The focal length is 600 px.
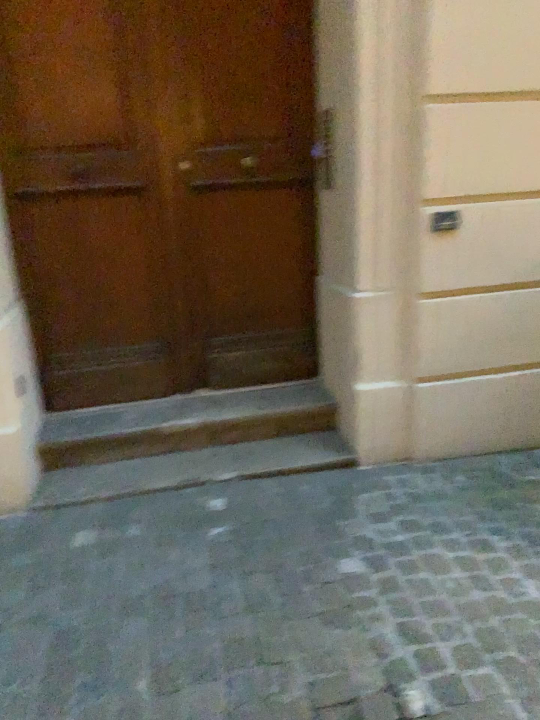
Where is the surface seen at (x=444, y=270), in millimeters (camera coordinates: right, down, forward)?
(732, -342, 2502)

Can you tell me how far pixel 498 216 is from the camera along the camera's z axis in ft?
8.09

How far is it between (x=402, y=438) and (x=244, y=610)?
1162 mm

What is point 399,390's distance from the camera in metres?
2.64

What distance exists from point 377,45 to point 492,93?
0.49 meters

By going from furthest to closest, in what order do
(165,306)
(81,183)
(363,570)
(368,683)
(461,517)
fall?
(165,306) → (81,183) → (461,517) → (363,570) → (368,683)

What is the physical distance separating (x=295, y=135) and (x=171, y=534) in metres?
1.84

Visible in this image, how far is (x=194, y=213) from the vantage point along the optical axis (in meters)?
2.79

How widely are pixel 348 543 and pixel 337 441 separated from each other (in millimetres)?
718

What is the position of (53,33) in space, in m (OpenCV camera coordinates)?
(-0.89, -1.31, 2.47)

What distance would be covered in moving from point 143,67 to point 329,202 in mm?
990

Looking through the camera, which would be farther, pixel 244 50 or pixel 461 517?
pixel 244 50

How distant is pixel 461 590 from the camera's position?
1.91 metres

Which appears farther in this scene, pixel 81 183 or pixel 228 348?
pixel 228 348

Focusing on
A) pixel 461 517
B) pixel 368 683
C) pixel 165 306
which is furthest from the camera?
pixel 165 306

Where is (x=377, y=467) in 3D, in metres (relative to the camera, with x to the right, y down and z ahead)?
(0.48, 0.51, 2.69)

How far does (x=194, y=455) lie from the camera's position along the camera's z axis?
2.73 meters

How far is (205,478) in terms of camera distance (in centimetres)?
259

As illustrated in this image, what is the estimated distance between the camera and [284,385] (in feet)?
10.0

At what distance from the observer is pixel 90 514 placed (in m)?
2.35

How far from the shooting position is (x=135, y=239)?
2764mm

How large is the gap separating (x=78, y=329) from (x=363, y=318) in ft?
4.33

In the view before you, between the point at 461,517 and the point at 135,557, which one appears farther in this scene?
the point at 461,517
